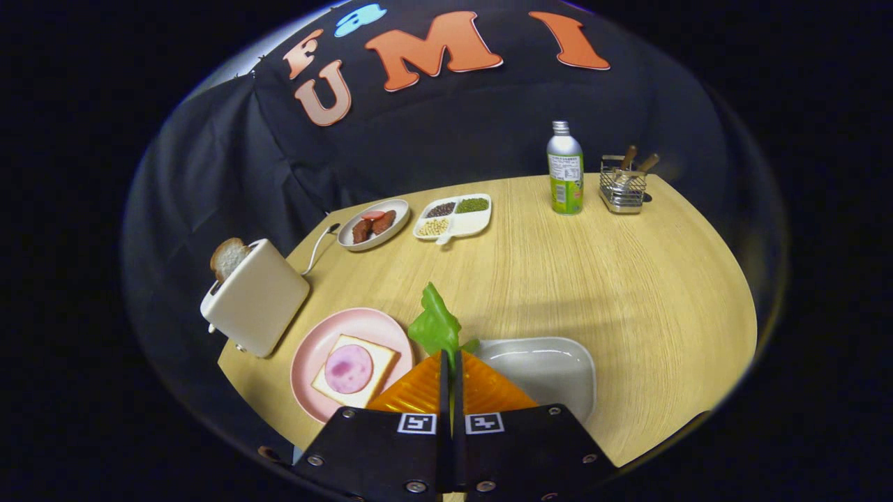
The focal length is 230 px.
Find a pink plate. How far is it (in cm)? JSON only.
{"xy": [314, 348], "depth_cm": 27.6}
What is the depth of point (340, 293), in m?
0.405
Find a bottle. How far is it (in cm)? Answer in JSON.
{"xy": [565, 178], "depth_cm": 32.2}
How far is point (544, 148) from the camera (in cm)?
54.2
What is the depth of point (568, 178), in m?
0.320
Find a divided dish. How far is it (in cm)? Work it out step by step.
Location: (453, 217)
Endpoints: (414, 228), (491, 209)
Size in the image = sqrt((491 - 414)**2 + (228 - 209)**2) = 79 px
Physical size ~ 16.7 cm
Depth = focal length * physical size / size in the image = 230 * 16.7 / 79 = 48.6 cm
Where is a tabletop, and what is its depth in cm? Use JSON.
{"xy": [558, 279], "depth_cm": 28.7}
